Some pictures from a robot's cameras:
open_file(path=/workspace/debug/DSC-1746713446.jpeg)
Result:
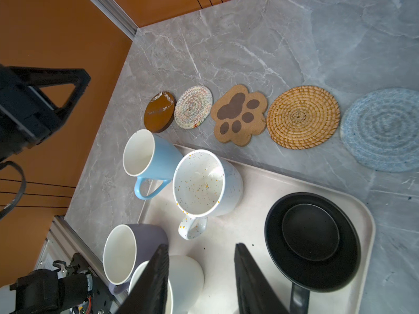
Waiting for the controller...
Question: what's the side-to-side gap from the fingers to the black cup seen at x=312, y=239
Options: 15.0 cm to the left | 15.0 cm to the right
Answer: 15.0 cm to the right

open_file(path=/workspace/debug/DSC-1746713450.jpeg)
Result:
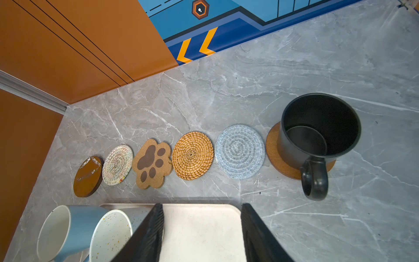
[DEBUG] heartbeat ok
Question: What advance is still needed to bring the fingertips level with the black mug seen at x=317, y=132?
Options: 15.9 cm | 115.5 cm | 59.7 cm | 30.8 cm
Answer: 15.9 cm

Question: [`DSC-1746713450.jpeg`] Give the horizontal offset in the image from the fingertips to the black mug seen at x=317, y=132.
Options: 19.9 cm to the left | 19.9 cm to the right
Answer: 19.9 cm to the right

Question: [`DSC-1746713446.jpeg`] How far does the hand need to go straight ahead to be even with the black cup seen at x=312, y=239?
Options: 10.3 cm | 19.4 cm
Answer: 10.3 cm

